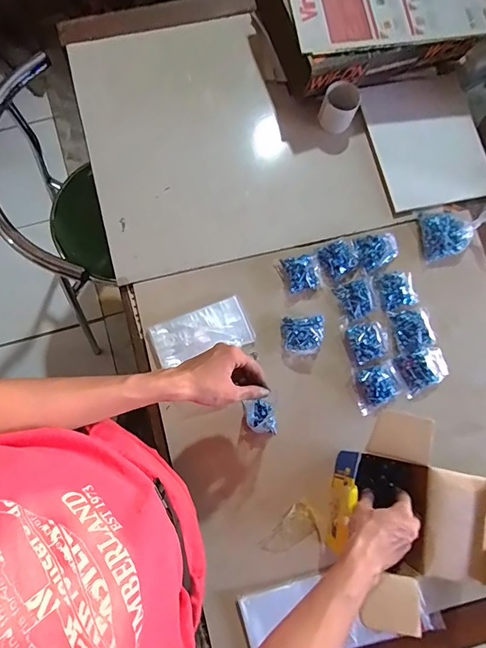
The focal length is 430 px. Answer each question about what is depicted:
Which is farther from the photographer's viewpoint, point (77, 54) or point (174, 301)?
point (77, 54)

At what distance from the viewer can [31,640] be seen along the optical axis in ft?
0.703

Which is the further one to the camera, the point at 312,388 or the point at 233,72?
the point at 233,72

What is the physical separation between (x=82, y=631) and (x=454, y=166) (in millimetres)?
883

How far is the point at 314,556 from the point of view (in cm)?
61.3

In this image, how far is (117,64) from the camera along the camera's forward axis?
80.8 cm

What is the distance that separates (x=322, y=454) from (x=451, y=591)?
0.894ft

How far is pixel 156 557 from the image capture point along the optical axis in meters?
0.345

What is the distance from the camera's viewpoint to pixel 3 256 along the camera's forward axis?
152.0 centimetres

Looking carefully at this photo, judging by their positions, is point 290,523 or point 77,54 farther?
point 77,54

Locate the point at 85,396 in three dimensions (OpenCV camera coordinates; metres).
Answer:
(-0.161, 0.075, 0.423)

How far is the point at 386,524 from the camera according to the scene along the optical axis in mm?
506

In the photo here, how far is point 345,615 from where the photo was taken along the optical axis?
0.408 metres

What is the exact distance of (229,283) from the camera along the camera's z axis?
717mm

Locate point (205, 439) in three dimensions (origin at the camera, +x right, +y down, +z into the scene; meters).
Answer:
(-0.060, 0.183, 0.655)

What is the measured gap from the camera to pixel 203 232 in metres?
0.744

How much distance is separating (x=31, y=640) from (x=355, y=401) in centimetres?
54.9

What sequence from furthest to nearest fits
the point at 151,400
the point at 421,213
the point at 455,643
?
1. the point at 421,213
2. the point at 455,643
3. the point at 151,400

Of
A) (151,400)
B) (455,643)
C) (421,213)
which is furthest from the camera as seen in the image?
(421,213)

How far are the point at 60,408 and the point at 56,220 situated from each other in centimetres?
82.3

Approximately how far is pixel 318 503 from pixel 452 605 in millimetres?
247

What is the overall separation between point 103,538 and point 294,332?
44.8 cm

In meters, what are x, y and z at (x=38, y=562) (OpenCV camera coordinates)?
(-0.130, 0.151, 0.252)
